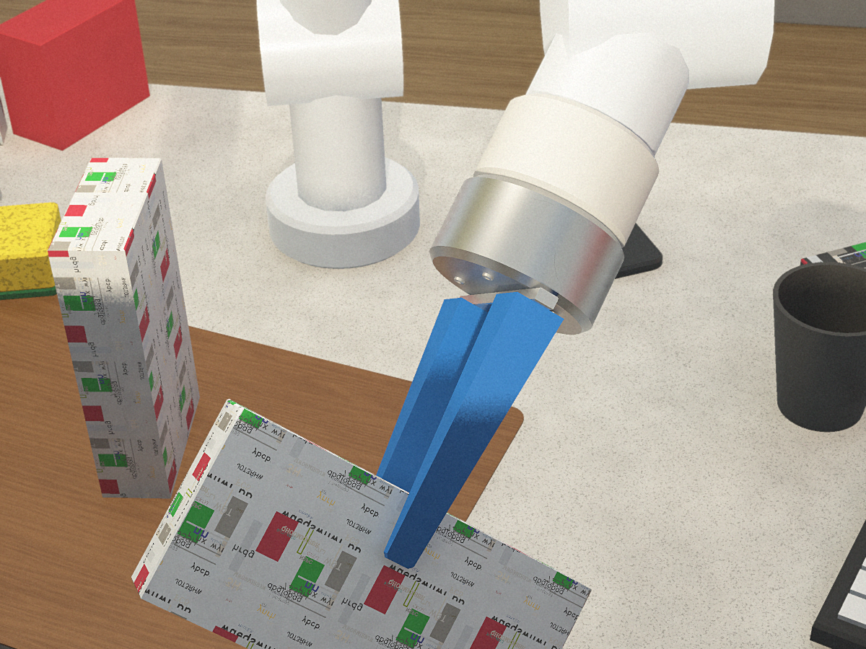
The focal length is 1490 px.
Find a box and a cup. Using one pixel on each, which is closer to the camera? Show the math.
Box: pixel (321, 563), depth ≈ 59.7 cm
Cup: pixel (818, 356), depth ≈ 83.4 cm
Comparison: 59.7 < 83.4
Answer: box
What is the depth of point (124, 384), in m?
0.793
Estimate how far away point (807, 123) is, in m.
3.048
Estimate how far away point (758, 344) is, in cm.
94.3
